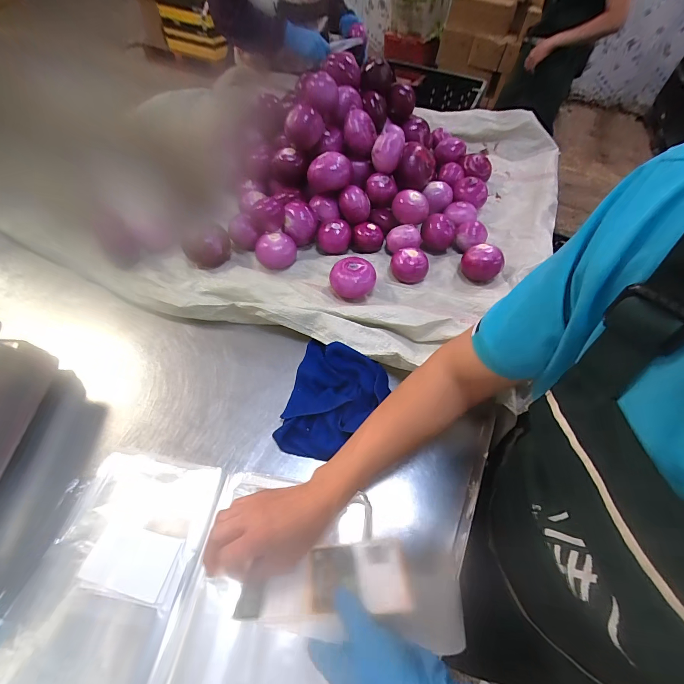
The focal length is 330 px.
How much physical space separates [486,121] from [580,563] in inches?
41.90

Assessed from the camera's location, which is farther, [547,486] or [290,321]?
[290,321]

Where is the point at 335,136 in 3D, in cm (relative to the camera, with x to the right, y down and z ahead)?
(-1.3, -43.6, 69.7)

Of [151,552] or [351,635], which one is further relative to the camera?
[151,552]

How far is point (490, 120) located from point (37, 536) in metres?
1.292

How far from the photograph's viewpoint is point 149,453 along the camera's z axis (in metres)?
0.447

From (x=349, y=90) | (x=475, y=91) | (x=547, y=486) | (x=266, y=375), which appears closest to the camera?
(x=547, y=486)

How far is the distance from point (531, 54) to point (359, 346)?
166.0cm

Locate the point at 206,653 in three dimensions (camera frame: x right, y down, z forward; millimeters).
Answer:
(-142, 326, 343)

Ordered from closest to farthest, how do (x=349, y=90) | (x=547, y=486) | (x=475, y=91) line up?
(x=547, y=486), (x=349, y=90), (x=475, y=91)

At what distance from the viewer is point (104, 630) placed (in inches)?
13.65

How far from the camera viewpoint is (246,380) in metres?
0.546

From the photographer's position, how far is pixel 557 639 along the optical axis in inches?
14.30

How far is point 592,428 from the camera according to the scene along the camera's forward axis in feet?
0.772

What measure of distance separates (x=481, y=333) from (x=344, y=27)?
139.8 centimetres

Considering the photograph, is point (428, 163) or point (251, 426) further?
point (428, 163)

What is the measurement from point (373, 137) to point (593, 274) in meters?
0.610

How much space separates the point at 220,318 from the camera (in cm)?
58.3

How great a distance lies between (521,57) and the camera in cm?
145.1

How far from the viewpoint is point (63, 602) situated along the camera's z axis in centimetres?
35.8

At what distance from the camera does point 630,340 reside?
204 millimetres

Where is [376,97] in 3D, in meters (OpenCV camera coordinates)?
(0.075, -0.529, 0.710)

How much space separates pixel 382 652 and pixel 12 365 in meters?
0.570
